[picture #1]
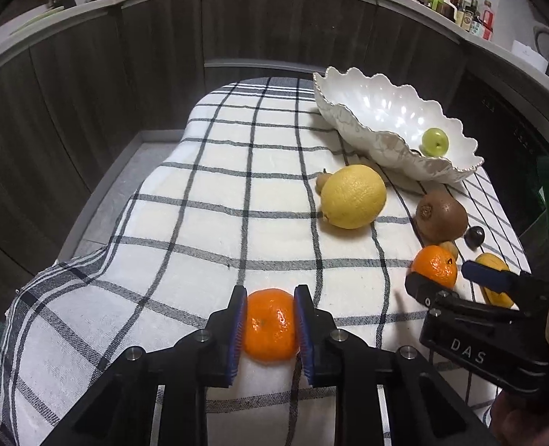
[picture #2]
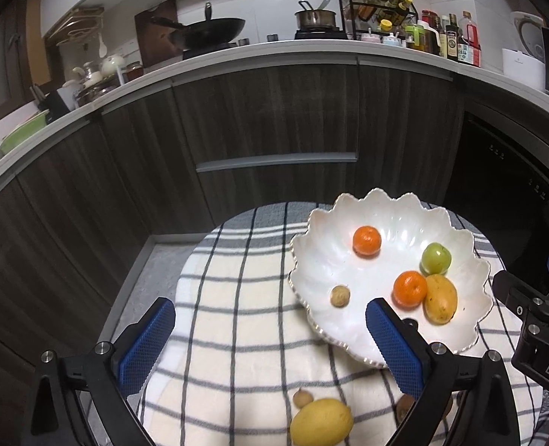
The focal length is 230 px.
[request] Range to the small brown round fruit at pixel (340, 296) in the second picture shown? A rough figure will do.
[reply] 27 cm
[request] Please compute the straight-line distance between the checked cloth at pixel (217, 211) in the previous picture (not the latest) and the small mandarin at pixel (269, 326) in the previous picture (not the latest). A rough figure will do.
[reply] 13 cm
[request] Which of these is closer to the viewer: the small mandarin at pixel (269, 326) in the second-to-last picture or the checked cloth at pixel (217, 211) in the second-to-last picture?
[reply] The small mandarin
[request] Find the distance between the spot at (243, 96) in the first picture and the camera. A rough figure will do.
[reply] 37 cm
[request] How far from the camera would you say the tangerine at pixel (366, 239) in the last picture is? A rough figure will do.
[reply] 32 cm
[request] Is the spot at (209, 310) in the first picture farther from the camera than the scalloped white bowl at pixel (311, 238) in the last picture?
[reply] No
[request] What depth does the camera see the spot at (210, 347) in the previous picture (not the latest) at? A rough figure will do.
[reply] 7 cm
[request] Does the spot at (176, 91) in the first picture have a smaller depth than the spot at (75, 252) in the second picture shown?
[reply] No
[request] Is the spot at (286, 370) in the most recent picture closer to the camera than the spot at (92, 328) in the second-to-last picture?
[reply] No
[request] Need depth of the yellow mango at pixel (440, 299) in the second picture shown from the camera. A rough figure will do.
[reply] 22 cm
